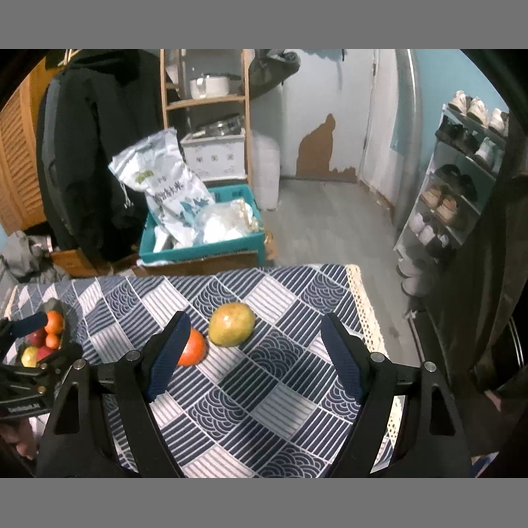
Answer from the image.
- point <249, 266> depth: 59.8 cm
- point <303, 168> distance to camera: 149.2 cm
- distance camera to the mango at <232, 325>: 29.4 cm
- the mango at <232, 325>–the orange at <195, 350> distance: 7.1 cm
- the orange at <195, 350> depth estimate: 28.1 cm
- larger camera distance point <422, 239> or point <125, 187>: point <422, 239>
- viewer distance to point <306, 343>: 32.3 cm
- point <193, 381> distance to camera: 28.4 cm
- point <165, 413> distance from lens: 23.7 cm
